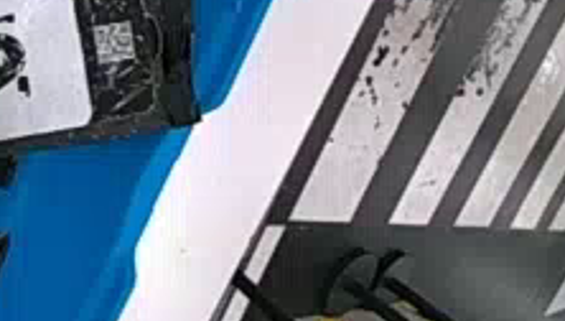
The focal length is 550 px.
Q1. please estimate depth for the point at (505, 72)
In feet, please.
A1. 9 feet

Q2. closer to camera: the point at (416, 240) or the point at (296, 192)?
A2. The point at (296, 192)

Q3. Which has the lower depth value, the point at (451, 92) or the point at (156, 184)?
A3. The point at (156, 184)

